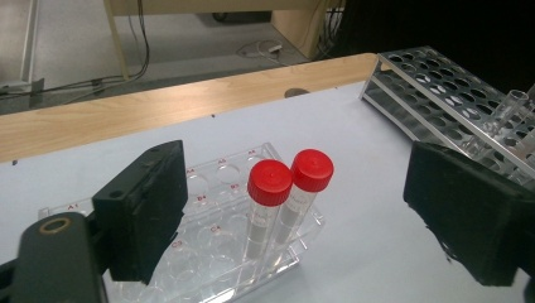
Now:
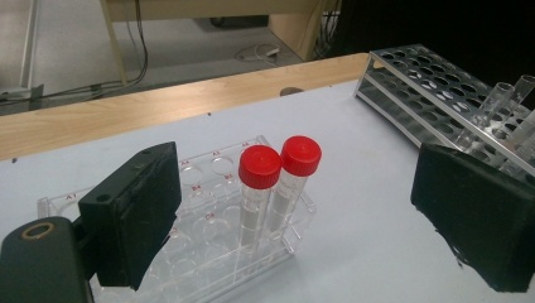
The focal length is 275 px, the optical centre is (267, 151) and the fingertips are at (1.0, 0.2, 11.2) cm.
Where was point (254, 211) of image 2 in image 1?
[262, 226]
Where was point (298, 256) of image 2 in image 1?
[303, 266]
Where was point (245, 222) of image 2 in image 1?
[252, 235]
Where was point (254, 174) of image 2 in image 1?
[264, 192]
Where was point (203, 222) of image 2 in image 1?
[208, 233]
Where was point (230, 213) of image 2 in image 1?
[236, 222]
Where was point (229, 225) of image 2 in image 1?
[235, 237]
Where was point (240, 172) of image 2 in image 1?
[249, 187]
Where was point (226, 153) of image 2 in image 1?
[232, 161]
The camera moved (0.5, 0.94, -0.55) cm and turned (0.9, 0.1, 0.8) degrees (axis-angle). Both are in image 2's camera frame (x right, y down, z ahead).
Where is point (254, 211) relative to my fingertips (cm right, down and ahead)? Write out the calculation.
Match in image 1: (262, 226)
Lens distortion: small
Corrected for the turn = (262, 226) rotated by (-0.9, -0.1, -0.8) degrees = (263, 231)
Disparity in y = 231 − 211 = 20 px
Pixels from centre = 231 − 151 = 80 px
Depth = (focal length × move down − pixels from centre × move ahead) / disparity = (275 × 0.94 − 80 × (-0.55)) / 20 = (258.5 − (-44)) / 20 = 302.5 / 20 = 15.1 cm
Right of the camera = (x − centre x) × depth / focal length = (254 − 267) × 15.1 / 275 = -0.7 cm
Down from the camera = (y − centre y) × depth / focal length = (211 − 151) × 15.1 / 275 = 3.3 cm
From the fingertips = (right, down, depth) − fingertips = (-0.7, 3.3, 15.1) − (1.0, 0.2, 11.2) = (-1.7, 3.1, 3.9) cm
Between the fingers? no
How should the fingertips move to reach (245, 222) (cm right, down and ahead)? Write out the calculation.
Match in image 1: (252, 235)
Lens distortion: small
Corrected for the turn = (252, 235) rotated by (-0.9, -0.1, -0.8) degrees = (253, 240)
Disparity in y = 240 − 222 = 18 px
Pixels from centre = 240 − 151 = 89 px
Depth = (focal length × move down − pixels from centre × move ahead) / disparity = (275 × 0.94 − 89 × (-0.55)) / 18 = (258.5 − (-48.95)) / 18 = 307.45 / 18 = 17.1 cm
Right of the camera = (x − centre x) × depth / focal length = (245 − 267) × 17.1 / 275 = -1.4 cm
Down from the camera = (y − centre y) × depth / focal length = (222 − 151) × 17.1 / 275 = 4.4 cm
From the fingertips = (right, down, depth) − fingertips = (-1.4, 4.4, 17.1) − (1.0, 0.2, 11.2) = (-2.4, 4.2, 5.9) cm
Between the fingers? no
